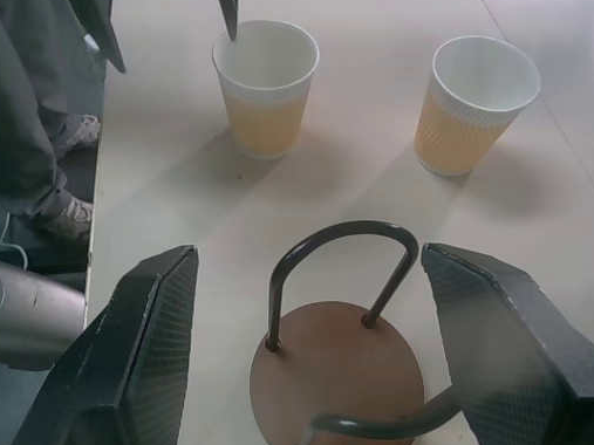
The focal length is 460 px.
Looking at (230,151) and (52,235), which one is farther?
(52,235)

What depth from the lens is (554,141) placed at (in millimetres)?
403

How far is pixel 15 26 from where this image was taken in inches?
33.02

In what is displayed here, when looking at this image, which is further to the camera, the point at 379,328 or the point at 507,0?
the point at 507,0

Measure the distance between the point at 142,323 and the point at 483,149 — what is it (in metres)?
0.33

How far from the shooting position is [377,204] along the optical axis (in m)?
0.36

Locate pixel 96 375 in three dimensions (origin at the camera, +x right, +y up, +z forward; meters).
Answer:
(-0.027, -0.021, 0.060)

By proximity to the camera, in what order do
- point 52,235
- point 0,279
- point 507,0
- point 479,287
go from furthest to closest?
point 52,235, point 507,0, point 0,279, point 479,287

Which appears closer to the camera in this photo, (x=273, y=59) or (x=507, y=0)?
(x=273, y=59)

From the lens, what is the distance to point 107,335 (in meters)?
0.07

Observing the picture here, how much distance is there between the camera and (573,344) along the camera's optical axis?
0.07 m

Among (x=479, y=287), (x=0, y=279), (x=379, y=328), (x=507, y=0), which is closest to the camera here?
(x=479, y=287)

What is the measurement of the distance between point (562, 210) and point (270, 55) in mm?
253

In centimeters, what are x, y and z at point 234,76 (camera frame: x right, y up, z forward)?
(-4.6, 10.7, 33.6)

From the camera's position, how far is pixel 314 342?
288 mm

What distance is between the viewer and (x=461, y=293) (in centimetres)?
8.7

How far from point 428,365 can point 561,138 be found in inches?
9.56

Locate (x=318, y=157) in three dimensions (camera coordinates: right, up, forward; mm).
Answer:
(17, 53, 377)

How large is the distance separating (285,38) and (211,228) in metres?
0.15

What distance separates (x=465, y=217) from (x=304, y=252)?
0.19m

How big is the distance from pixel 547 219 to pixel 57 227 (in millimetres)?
999

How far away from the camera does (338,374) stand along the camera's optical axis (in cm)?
27.9

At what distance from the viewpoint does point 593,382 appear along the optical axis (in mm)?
63
